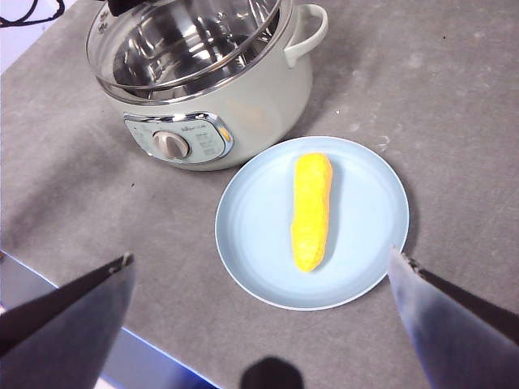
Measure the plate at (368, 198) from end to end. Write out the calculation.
True size ≈ 20.1 cm
Endpoints: (215, 223), (408, 223)
Size in pixels = 408 − 215 = 193 px
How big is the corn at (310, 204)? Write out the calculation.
True size ≈ 12.7 cm
Endpoints: (305, 271), (314, 153)
Size in pixels = √((314 − 305)² + (271 − 153)²) = 118 px
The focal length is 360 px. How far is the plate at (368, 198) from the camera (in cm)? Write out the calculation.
Depth = focal length × true size / size in pixels = 360 × 20.1 / 193 = 37.5 cm
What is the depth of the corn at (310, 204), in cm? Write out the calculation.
Depth = focal length × true size / size in pixels = 360 × 12.7 / 118 = 38.7 cm
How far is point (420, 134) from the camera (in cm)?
42.3
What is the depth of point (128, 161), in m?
0.523
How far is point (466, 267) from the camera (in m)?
0.336
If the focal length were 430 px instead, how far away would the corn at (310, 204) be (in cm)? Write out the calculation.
Depth = focal length × true size / size in pixels = 430 × 12.7 / 118 = 46.3 cm
